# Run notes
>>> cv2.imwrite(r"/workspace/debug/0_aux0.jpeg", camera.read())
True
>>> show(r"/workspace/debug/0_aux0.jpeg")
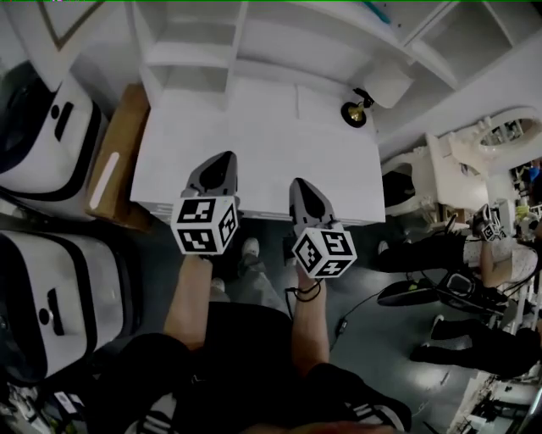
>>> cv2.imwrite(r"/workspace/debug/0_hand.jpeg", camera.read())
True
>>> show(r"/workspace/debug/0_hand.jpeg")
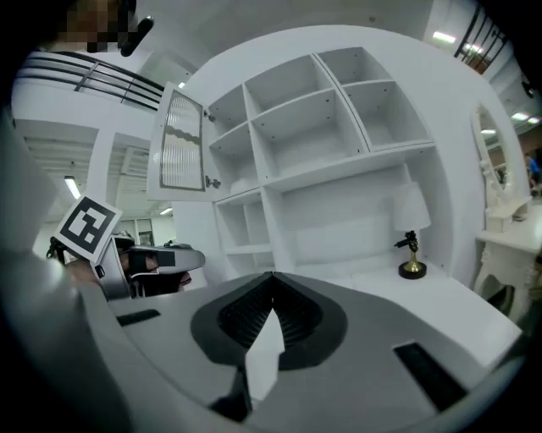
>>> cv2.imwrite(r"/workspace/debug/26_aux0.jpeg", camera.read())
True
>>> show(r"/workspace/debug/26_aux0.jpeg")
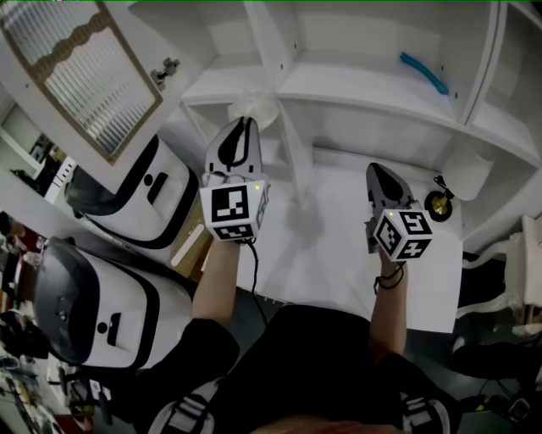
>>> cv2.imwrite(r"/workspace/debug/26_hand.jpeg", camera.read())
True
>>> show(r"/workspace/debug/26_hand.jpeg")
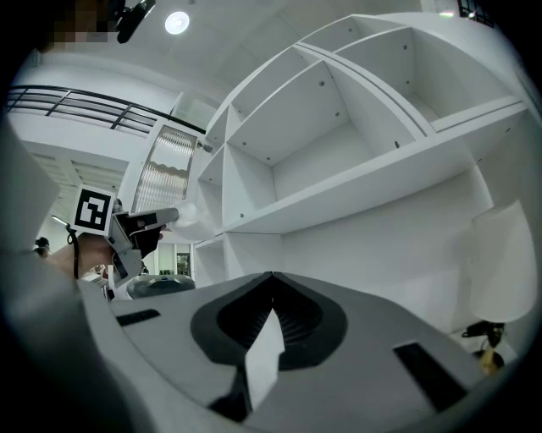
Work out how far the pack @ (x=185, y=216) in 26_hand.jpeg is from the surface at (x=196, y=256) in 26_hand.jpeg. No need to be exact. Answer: 0.31 metres
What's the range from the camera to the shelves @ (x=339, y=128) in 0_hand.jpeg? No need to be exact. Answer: 0.54 metres
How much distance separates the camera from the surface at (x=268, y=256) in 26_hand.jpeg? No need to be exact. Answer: 0.40 metres
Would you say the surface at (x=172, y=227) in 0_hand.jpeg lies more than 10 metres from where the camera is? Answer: no
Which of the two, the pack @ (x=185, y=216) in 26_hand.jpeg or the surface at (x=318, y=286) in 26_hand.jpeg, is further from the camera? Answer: the pack @ (x=185, y=216) in 26_hand.jpeg
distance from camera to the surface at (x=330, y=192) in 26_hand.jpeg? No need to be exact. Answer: 0.17 metres
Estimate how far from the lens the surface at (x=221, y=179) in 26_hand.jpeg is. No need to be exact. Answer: 0.63 metres
